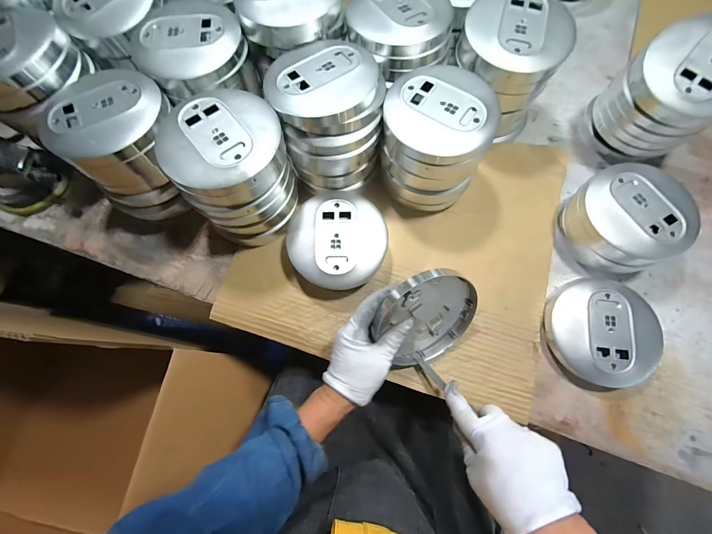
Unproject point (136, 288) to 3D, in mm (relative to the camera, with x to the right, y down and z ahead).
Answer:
(-538, 53, 745)

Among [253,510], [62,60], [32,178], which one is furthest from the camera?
[32,178]

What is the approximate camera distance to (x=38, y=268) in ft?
2.956

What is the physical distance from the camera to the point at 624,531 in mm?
894

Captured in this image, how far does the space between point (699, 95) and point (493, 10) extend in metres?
0.262

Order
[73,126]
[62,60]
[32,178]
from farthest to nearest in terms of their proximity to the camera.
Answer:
[32,178] > [62,60] > [73,126]

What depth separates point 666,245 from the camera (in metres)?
0.374

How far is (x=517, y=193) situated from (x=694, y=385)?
0.339 m

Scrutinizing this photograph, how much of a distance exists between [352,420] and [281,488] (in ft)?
0.526

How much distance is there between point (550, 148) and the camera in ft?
1.589

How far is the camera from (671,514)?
907 mm

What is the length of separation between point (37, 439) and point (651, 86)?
140.4 cm

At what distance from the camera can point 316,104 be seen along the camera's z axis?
352 mm

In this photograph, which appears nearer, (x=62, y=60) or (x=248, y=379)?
(x=62, y=60)

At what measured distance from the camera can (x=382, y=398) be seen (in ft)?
1.566

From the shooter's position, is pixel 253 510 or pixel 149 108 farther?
pixel 149 108

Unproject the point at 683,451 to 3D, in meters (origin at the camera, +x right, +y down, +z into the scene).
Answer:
(0.409, 0.230, 0.381)

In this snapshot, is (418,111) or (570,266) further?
(570,266)

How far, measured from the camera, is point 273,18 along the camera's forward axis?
0.378 meters

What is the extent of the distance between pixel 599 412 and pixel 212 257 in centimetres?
57.0

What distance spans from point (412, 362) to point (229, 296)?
0.271 m

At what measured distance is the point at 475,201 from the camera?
474 millimetres

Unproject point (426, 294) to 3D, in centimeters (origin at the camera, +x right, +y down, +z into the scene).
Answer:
(8.4, 3.3, 36.1)
